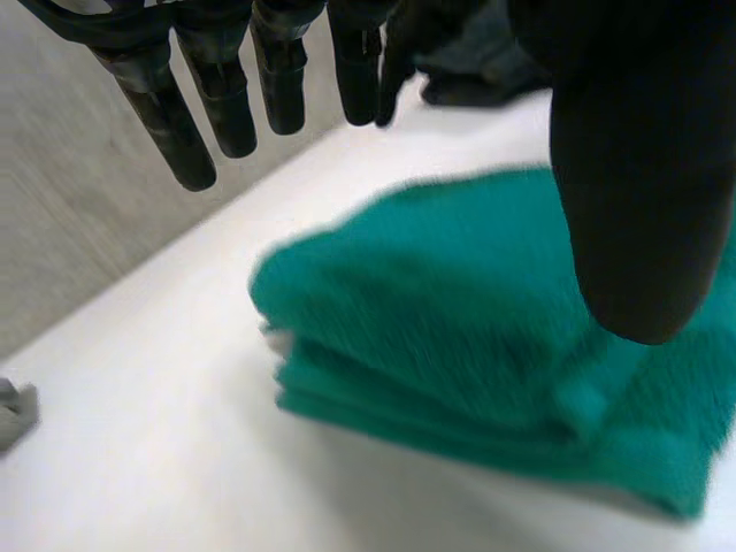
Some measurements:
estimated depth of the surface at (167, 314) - 0.434 meters.
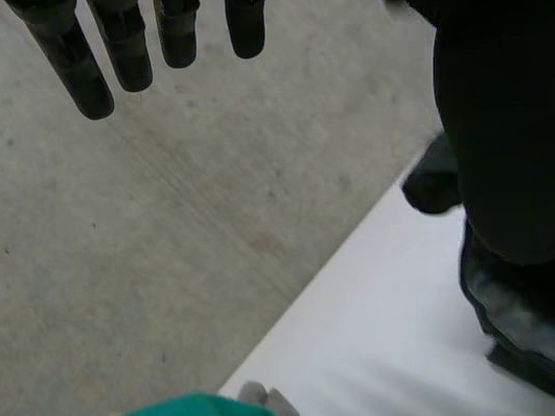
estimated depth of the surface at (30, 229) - 0.580 meters.
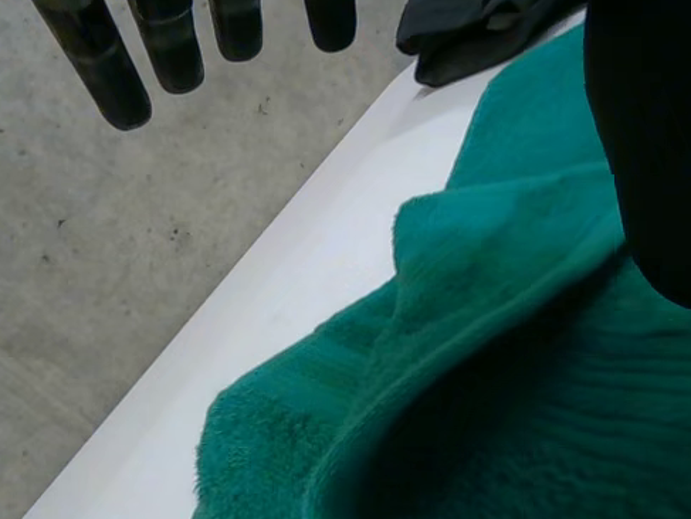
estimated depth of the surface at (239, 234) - 0.674 meters.
